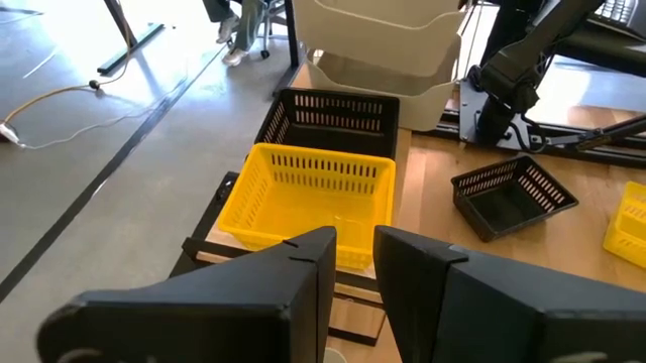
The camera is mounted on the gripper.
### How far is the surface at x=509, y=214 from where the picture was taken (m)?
0.555 metres

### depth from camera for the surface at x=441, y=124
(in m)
0.697 metres

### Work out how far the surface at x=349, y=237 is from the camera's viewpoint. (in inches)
14.1 inches

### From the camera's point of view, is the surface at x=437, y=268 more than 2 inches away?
Yes

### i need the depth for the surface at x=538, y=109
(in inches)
28.9 inches

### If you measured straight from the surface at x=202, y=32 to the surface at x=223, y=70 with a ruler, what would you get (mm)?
858 millimetres

